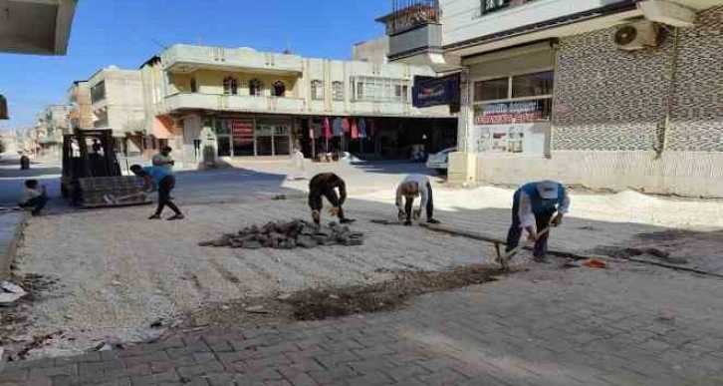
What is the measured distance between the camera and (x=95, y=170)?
44.2ft

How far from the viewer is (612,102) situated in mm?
12297

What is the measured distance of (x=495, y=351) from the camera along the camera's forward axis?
3.43 m

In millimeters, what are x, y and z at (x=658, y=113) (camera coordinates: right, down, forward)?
(7000, -1876, 11383)

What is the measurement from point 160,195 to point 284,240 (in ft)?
14.2

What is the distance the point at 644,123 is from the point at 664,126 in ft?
1.57

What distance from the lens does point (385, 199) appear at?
13.4 m

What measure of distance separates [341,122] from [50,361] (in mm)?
32807

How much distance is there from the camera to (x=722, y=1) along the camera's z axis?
10.1 metres

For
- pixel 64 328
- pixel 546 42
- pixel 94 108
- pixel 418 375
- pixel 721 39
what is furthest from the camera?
pixel 94 108

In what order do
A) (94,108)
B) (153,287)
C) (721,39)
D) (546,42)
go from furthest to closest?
(94,108) → (546,42) → (721,39) → (153,287)

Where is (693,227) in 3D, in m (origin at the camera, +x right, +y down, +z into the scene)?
(5.72, 0.60, 8.33)

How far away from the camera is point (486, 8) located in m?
14.5

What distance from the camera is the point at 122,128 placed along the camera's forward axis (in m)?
43.7

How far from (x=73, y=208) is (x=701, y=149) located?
48.6ft

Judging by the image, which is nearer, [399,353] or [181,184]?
[399,353]

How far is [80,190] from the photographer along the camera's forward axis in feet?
40.7

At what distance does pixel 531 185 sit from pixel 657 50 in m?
8.09

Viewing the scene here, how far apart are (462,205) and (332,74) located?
25186mm

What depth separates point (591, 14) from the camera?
11.5m

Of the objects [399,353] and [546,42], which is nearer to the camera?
[399,353]

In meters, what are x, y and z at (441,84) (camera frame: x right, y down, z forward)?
(2.92, -3.95, 17.61)

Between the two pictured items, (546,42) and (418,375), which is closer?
(418,375)
